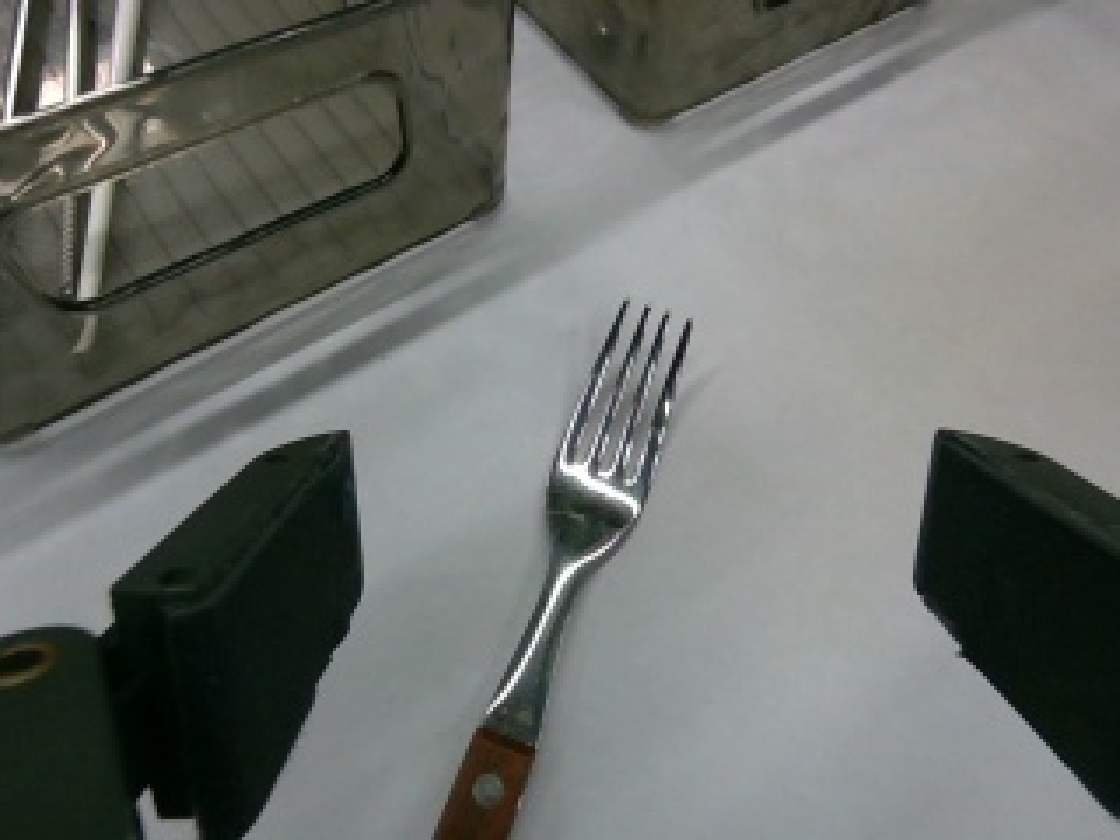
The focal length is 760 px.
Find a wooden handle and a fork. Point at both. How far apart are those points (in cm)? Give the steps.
Wooden handle: pixel (484, 778), depth ≈ 15.0 cm
Fork: pixel (610, 453), depth ≈ 19.0 cm
Gap in the image plane ≈ 6.8 cm
Depth gap = 19.0 - 15.0 = 4.0 cm
Distance = √(gap in the image plane² + depth gap²) = √(6.8² + 4.0²) = 7.9 cm
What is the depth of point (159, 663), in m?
0.063
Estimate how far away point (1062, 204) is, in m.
0.247
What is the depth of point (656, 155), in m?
0.239
